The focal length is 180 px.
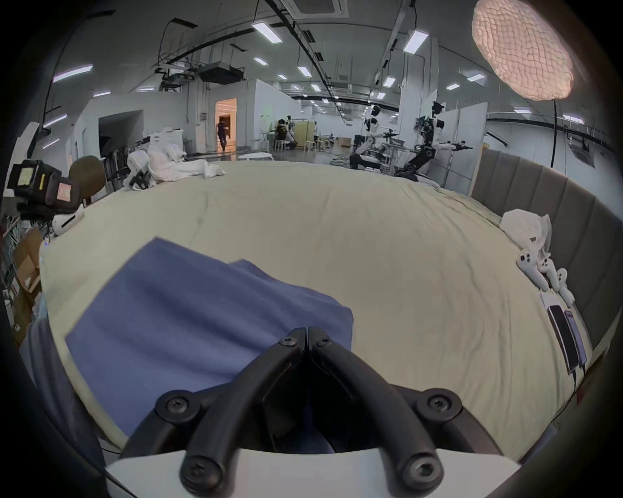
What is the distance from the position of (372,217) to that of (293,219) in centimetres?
16.7

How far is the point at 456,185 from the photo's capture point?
2318 millimetres

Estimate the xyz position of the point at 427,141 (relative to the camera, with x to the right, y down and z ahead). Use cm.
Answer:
(163.5, -152.8, 197.8)

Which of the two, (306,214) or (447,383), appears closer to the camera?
(447,383)

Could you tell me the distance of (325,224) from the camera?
0.324m

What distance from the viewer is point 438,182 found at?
299.8 cm

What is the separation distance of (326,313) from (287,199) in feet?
1.065

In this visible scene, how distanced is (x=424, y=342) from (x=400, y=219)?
0.981ft

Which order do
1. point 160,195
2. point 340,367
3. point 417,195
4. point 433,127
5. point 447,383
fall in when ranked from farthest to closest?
point 433,127 → point 417,195 → point 160,195 → point 447,383 → point 340,367

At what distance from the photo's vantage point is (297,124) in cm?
574.7

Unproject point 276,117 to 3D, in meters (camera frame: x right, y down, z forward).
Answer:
(-1.304, -4.957, 5.697)

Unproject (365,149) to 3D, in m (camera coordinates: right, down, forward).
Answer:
(1.207, -2.238, 3.644)

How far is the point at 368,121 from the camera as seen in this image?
3224 millimetres

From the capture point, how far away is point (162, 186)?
541mm

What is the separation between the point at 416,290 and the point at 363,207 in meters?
0.263

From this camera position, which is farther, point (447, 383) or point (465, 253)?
point (465, 253)

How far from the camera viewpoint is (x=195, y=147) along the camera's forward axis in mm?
5545

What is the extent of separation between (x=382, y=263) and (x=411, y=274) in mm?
44

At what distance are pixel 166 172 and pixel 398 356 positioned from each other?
925mm

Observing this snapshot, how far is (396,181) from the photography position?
0.781 meters

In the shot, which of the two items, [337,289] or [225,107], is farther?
[225,107]

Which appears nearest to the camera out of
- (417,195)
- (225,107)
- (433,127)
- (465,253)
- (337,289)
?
(337,289)

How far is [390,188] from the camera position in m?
0.625
